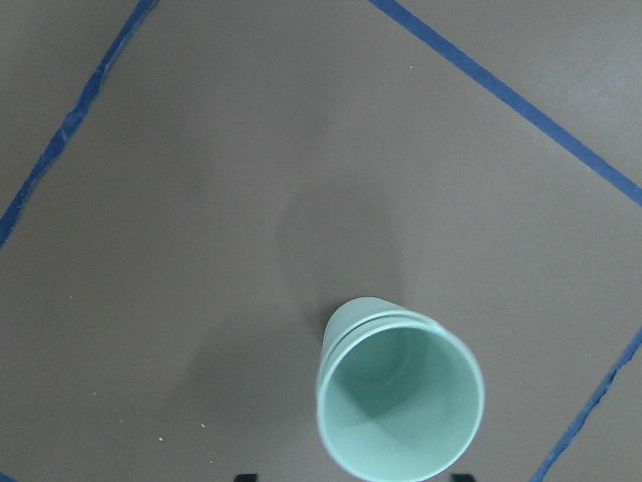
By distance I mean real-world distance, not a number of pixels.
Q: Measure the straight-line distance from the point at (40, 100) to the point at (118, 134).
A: Roughly 5.0 centimeters
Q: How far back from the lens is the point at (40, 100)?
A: Roughly 27.7 centimeters
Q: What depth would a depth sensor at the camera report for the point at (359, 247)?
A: Roughly 29.7 centimeters
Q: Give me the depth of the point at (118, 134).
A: Roughly 28.0 centimeters
